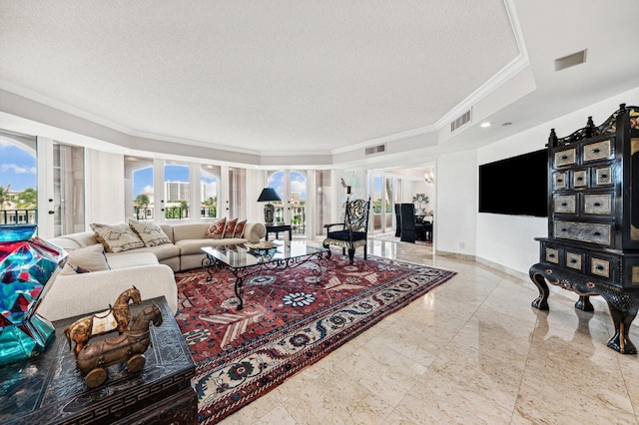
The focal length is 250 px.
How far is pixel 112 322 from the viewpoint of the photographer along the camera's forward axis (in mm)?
985

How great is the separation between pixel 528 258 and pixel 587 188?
1771 millimetres

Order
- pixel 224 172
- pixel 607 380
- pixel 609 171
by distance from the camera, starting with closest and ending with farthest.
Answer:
1. pixel 607 380
2. pixel 609 171
3. pixel 224 172

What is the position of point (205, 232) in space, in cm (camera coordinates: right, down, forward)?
(-208, 37, 451)

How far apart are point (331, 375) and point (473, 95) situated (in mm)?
3455

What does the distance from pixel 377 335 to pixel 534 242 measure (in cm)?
287

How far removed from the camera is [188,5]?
5.60ft

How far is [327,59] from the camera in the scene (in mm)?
2352

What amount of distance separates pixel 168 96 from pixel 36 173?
93.5 inches

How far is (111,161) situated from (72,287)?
14.1 ft

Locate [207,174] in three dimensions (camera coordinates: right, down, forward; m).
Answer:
(-2.82, -0.96, 6.21)

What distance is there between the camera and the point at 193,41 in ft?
6.84

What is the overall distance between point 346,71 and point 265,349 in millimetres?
2680

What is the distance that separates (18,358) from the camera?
83cm

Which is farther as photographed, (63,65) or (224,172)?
(224,172)

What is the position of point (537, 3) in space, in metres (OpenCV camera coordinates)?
(1.21, -1.16, 1.38)

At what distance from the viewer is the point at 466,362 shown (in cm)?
173

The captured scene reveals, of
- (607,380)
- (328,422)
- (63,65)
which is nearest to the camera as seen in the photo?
(328,422)

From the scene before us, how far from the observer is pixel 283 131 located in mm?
4730

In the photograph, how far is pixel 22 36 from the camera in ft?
6.62

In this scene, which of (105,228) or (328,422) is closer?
(328,422)

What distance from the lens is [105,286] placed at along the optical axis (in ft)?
5.20

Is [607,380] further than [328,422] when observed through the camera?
Yes
